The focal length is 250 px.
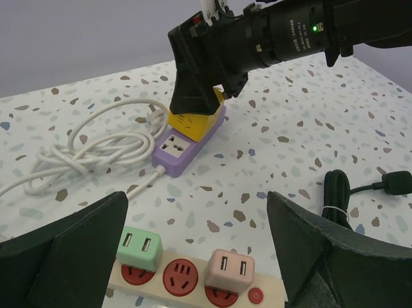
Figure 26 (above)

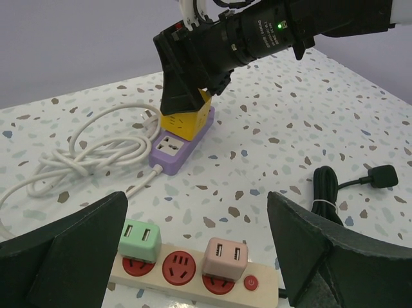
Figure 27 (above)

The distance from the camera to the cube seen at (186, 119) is 36.8 centimeters.
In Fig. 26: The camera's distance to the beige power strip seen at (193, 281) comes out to 25.6 centimeters.
